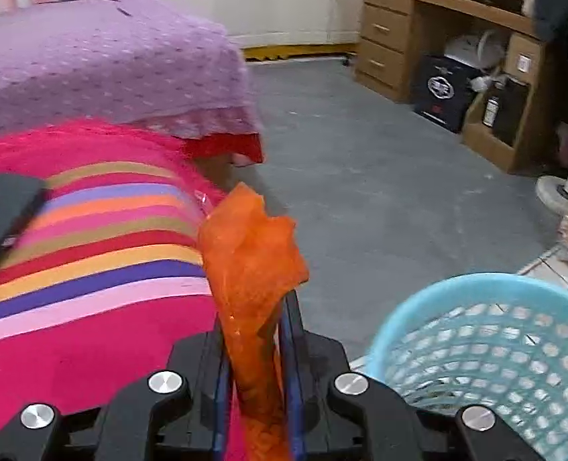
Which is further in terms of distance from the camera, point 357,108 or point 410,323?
point 357,108

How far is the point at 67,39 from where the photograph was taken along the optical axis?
0.93 m

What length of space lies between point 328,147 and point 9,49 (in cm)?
118.9

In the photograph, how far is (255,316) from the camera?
0.315 ft

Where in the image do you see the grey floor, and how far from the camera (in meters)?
(391, 193), 1.351 meters

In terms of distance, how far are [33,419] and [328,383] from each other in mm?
57

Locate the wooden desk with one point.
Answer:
(444, 5)

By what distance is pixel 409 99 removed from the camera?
6.634 ft

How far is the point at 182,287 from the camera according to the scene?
10.92 inches

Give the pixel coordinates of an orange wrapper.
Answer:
(257,287)

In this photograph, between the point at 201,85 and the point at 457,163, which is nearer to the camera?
the point at 201,85

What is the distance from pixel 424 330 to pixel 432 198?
43.95 inches

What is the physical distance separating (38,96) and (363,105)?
5.045 ft

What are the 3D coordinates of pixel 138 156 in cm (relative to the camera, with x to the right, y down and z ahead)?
(-14.9, -7.5, 40.2)

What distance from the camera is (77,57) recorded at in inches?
32.97

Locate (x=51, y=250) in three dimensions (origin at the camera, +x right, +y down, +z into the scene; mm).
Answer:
(-177, 18, 283)

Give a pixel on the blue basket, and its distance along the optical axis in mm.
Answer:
(525,380), 335 mm

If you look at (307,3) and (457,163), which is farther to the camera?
(307,3)

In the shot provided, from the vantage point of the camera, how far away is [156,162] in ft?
1.34

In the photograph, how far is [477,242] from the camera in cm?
116.3

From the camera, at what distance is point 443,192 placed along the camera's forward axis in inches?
53.97
